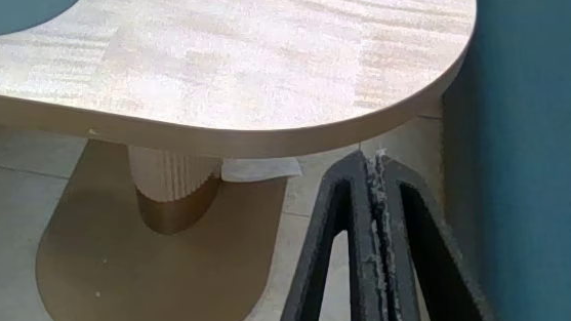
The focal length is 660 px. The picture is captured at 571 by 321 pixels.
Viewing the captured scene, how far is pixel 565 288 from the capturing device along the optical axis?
2.089 ft

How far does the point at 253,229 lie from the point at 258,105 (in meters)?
0.890

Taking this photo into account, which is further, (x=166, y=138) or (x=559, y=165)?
(x=559, y=165)

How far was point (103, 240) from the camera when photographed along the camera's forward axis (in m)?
1.150

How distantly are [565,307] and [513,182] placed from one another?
0.534 ft

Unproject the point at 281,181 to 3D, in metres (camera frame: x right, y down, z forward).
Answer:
(-0.010, 0.042, 1.302)

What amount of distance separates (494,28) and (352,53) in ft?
2.033

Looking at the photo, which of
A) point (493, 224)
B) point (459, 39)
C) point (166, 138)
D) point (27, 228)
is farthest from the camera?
point (27, 228)

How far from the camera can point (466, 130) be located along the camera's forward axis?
34.62 inches

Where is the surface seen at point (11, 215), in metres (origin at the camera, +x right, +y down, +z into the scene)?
(-0.477, 0.098, 1.158)

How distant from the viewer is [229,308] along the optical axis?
42.91 inches

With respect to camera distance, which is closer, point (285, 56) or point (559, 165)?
point (285, 56)

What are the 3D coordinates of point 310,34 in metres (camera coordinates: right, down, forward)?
(0.013, -0.070, 0.378)

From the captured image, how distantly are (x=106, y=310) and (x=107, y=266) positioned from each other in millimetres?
84

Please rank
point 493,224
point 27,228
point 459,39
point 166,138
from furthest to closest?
point 27,228, point 493,224, point 459,39, point 166,138

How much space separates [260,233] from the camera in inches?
47.39

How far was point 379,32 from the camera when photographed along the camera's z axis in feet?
1.263

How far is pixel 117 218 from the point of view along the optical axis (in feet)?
3.888

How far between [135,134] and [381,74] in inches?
5.25

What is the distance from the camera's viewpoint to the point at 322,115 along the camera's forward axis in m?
0.331

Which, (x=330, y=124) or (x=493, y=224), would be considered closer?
(x=330, y=124)

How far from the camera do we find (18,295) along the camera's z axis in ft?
3.463

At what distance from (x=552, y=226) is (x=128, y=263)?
0.712 metres
